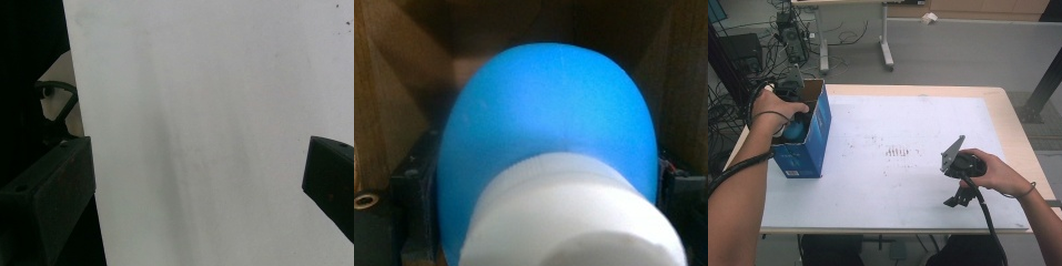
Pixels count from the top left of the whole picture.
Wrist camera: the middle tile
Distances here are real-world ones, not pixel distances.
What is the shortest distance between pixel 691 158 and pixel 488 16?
6.90 inches

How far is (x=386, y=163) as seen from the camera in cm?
7.4

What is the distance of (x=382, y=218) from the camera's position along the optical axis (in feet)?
0.195

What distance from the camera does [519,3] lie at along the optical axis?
0.207 metres

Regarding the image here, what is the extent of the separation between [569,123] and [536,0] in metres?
0.166

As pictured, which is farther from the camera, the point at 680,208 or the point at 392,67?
the point at 392,67

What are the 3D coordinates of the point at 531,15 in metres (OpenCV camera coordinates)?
(0.000, -0.086, 0.210)

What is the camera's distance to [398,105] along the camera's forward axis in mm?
93

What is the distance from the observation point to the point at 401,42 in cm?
10.7

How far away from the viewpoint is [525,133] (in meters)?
0.069

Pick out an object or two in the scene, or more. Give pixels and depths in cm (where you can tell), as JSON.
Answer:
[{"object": "blue bottle", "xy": [546, 133], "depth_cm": 6.9}, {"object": "white cap", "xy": [568, 226]}]

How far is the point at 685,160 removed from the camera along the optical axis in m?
0.079

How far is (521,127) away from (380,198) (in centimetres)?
3.7

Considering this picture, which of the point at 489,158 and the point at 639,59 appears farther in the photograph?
the point at 639,59

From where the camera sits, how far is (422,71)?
13.3 cm

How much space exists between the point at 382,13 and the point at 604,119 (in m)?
0.079

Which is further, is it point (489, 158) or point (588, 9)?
point (588, 9)

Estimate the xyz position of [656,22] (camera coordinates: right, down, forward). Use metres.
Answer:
(0.042, -0.037, 0.101)
